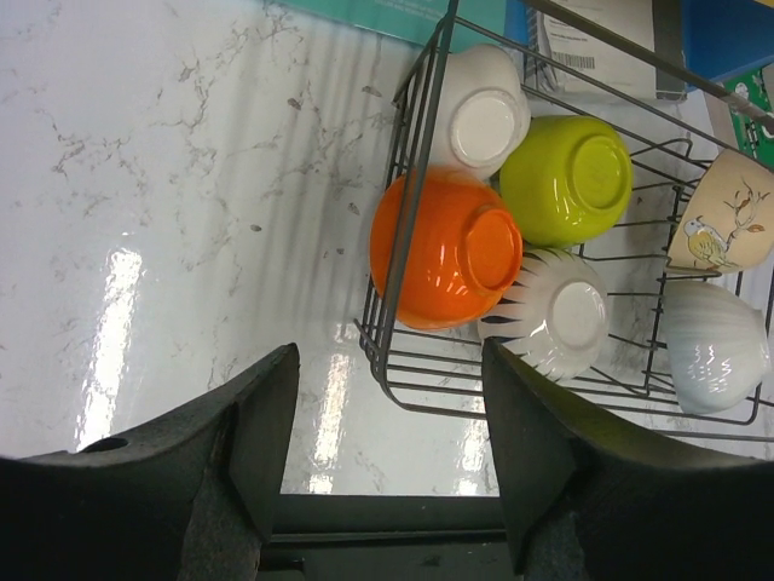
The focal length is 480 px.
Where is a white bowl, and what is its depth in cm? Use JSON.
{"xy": [716, 335], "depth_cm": 36.4}
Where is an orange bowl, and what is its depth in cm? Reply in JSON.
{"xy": [466, 242], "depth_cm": 28.2}
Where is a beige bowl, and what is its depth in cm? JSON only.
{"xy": [723, 235], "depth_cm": 37.2}
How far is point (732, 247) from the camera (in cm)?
37.6
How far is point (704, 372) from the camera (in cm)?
36.6
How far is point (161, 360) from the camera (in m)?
0.311
